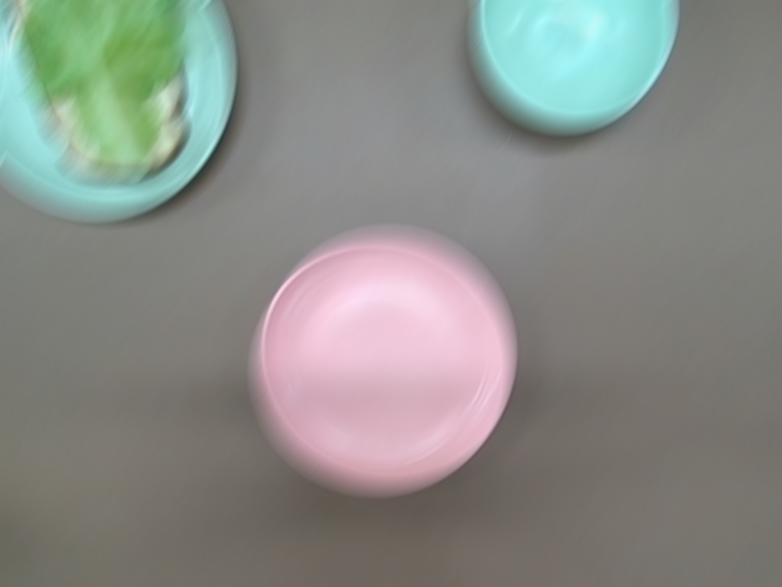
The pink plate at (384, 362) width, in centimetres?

19.8 centimetres.

